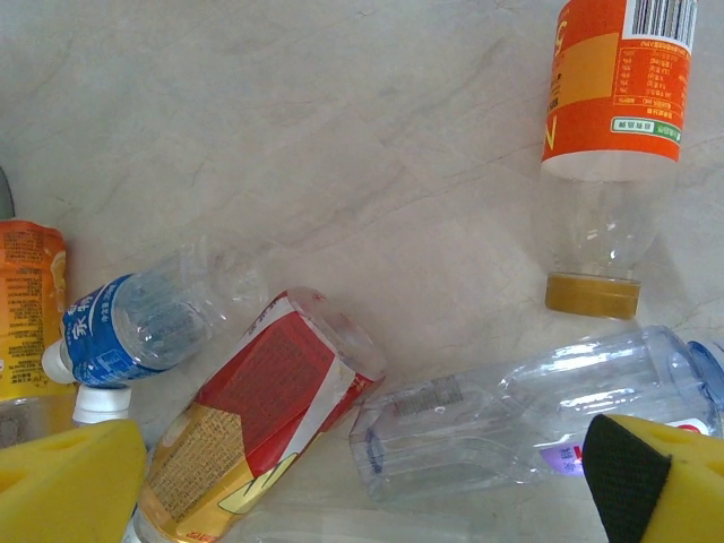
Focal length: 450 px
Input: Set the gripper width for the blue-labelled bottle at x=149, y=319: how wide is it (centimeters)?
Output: 5.9 cm
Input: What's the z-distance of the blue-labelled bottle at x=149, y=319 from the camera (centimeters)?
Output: 24.3 cm
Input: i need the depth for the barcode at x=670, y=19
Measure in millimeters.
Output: 187 mm
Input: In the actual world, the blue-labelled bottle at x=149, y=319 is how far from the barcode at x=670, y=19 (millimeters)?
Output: 286 mm
